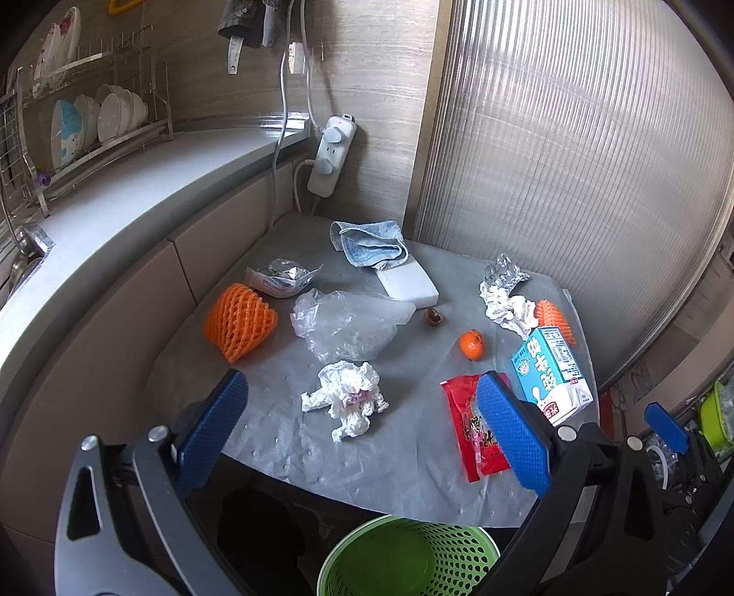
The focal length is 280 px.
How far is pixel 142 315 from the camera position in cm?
25.0

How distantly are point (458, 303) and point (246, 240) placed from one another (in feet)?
1.109

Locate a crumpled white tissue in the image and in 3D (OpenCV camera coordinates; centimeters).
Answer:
(349, 397), at (-1.1, 8.4, 23.3)

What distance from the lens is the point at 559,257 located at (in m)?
0.468

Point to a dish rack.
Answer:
(87, 124)

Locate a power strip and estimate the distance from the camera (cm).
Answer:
(333, 156), 47.0 cm

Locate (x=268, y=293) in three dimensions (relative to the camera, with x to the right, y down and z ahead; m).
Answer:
(-0.119, -0.007, 0.345)

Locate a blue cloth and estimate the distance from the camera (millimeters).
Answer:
(372, 243), 419 millimeters

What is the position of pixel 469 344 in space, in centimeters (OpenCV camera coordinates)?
(12.3, 5.1, 30.4)

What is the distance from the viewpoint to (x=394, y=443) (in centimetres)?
23.9

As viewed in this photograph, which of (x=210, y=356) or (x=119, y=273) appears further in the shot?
(x=210, y=356)

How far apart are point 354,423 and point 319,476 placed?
0.200ft

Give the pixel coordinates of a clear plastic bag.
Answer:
(349, 323)

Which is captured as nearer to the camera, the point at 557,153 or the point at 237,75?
the point at 557,153

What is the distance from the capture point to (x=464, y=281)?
41.7 cm

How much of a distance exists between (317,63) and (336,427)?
565 mm

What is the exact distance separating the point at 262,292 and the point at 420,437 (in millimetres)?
250

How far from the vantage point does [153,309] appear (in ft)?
0.873

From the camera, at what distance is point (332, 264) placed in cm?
41.7

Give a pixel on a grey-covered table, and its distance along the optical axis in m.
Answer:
(413, 463), 0.225 m

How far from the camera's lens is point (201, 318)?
0.320 metres

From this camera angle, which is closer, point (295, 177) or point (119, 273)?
point (119, 273)

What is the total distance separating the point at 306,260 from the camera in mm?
418
